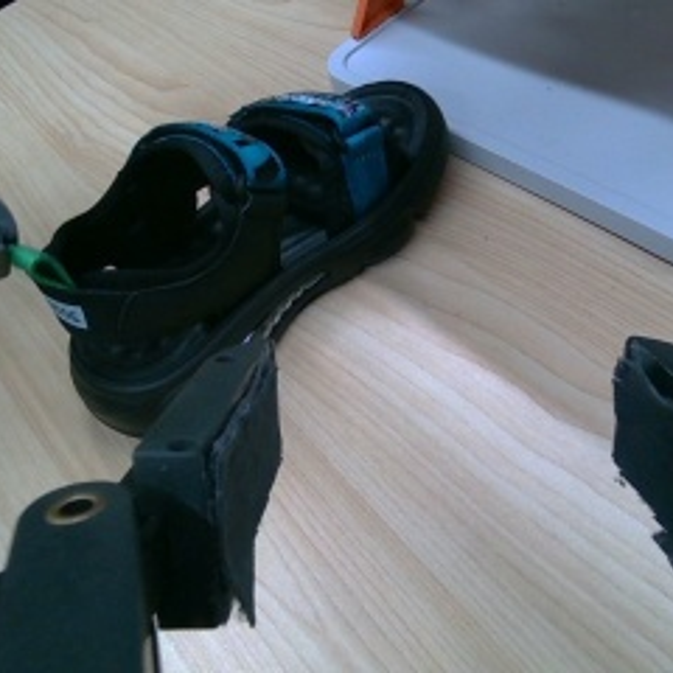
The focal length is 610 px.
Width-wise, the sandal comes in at 8.5cm.
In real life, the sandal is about 17.8cm long.
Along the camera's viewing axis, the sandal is 21.2cm out.
